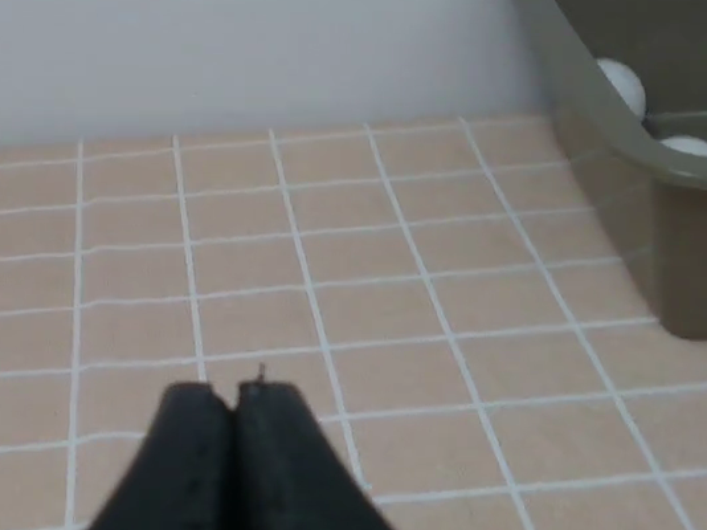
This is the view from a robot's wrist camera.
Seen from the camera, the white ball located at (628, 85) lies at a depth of 0.550 metres.
